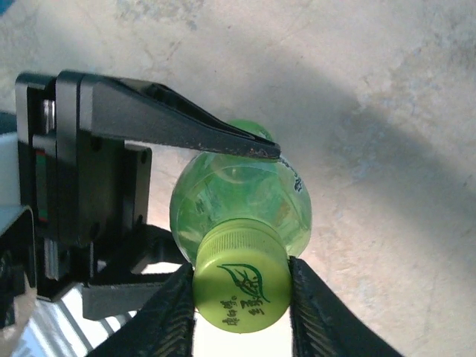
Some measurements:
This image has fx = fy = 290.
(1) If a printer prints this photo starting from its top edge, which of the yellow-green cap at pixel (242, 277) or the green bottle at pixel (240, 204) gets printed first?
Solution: the green bottle
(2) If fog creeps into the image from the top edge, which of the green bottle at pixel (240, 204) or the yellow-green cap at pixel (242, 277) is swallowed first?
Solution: the green bottle
